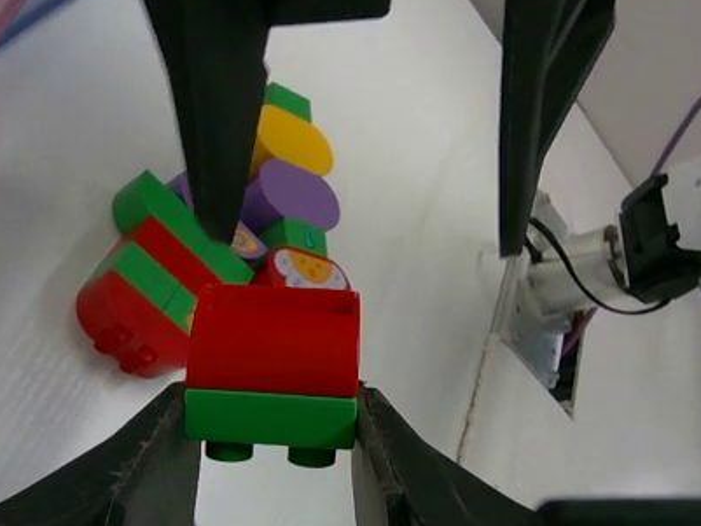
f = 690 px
Give the 3D distance separating the point at (301, 346) and the point at (570, 472). Give it in cm.
54.1 cm
Give the 3D distance separating the point at (292, 41) and the point at (658, 411). Give it in cm.
57.5 cm
Give the 3D distance separating the point at (53, 103) and the point at (308, 35). Give it in cm.
23.0 cm
Guess how far the point at (570, 472) is from the lens. Give it in cm.
60.0 cm
distance camera the point at (439, 336)
Give it in cm.
52.9 cm
What's the distance to the point at (53, 103) from the camera position (cm)?
34.9 cm
Which has the lower depth value, the point at (301, 346) or the point at (292, 41)?
The point at (301, 346)
